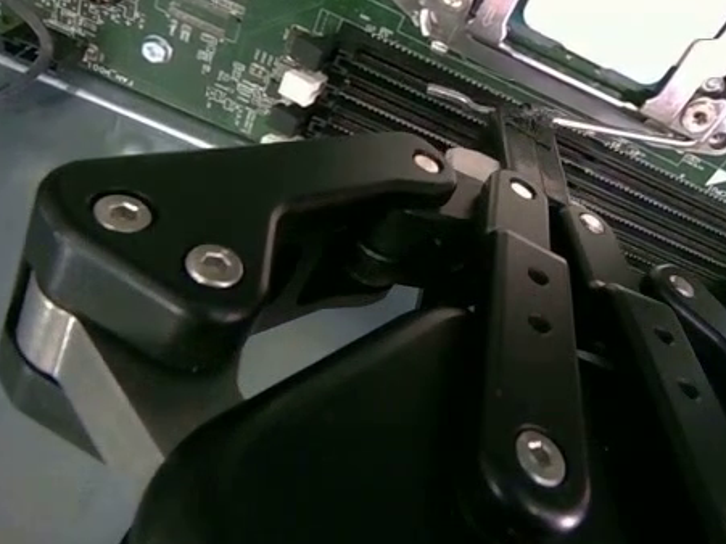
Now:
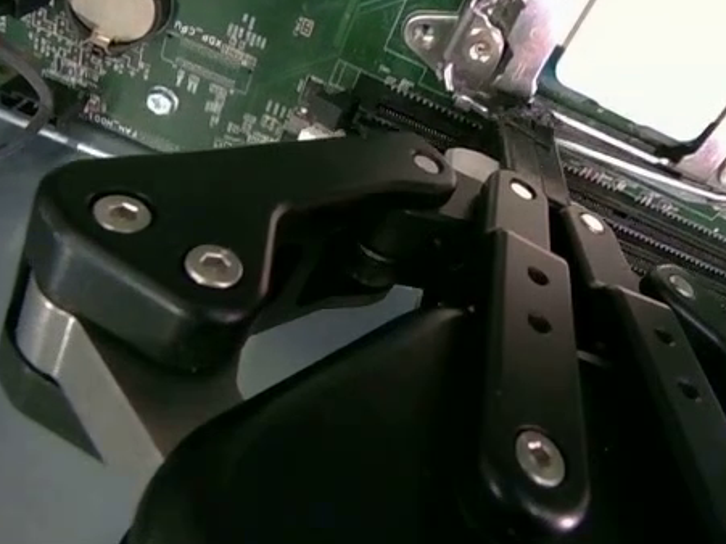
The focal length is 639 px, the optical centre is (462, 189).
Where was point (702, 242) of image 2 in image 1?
[669, 187]
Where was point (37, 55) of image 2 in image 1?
[38, 5]
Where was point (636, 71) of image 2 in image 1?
[599, 15]
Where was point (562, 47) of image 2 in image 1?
out of view
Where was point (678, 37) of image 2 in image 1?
out of view
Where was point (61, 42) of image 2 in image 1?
out of view
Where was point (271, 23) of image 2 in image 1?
out of view
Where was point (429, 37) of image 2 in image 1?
out of view
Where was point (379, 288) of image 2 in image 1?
on the gripper
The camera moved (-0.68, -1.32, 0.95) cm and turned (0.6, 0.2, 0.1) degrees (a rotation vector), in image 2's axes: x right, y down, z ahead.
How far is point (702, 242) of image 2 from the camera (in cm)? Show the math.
In image 1: (669, 187)
Lens distortion: small
Corrected for the turn = (669, 187) rotated by (-0.6, -0.2, -0.1) degrees = (667, 193)
Disparity in y = 193 - 242 = -49 px
Pixels from centre = 193 - 189 = 4 px
Depth = (focal length · move down - pixels from centre · move ahead) / disparity = (639 · (-1.32) - 4 · 0.95) / (-49) = (-843.48 - 3.8) / (-49) = -847.28 / (-49) = 17.3 cm
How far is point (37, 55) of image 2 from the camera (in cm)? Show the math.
In image 1: (38, 5)
Lens distortion: small
Corrected for the turn = (38, 5) rotated by (-0.6, -0.2, -0.1) degrees = (36, 13)
Disparity in y = 13 - 55 = -42 px
Pixels from centre = 13 - 189 = -176 px
Depth = (focal length · move down - pixels from centre · move ahead) / disparity = (639 · (-1.32) - (-176) · 0.95) / (-42) = (-843.48 - (-167.2)) / (-42) = -676.28 / (-42) = 16.1 cm
